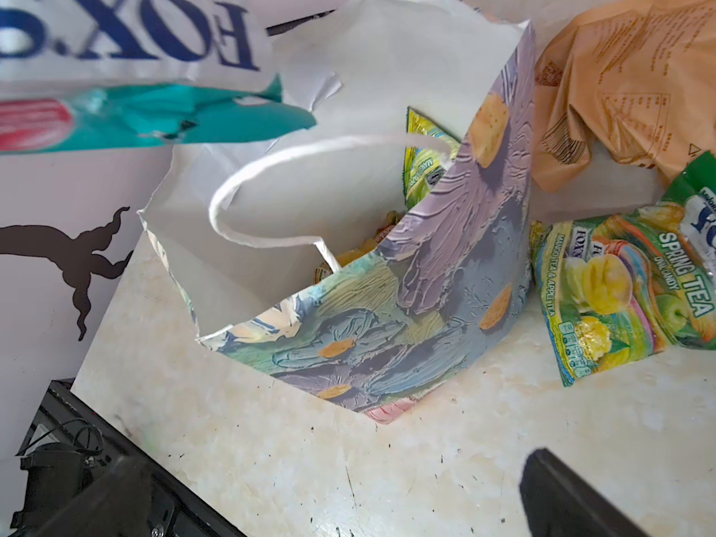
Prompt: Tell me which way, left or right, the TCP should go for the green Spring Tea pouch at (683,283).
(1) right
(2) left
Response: (1)

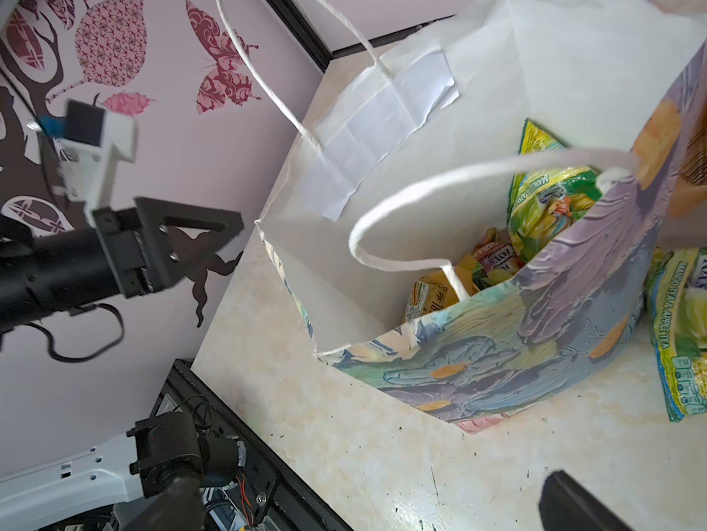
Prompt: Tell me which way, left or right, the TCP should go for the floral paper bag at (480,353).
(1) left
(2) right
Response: (2)

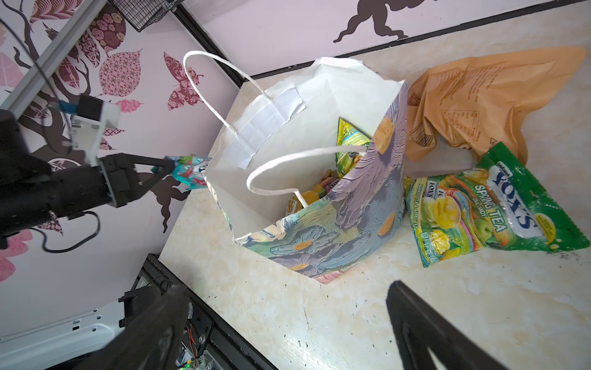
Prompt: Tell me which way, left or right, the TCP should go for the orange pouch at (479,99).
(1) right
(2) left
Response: (1)

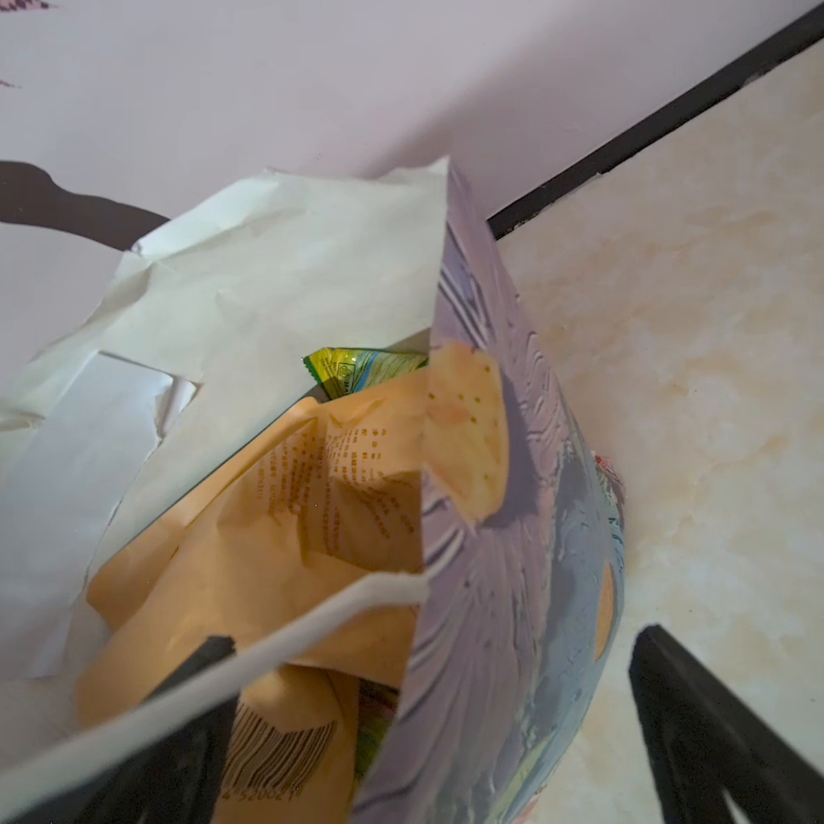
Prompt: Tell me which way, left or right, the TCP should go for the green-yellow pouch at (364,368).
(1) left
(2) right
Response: (1)

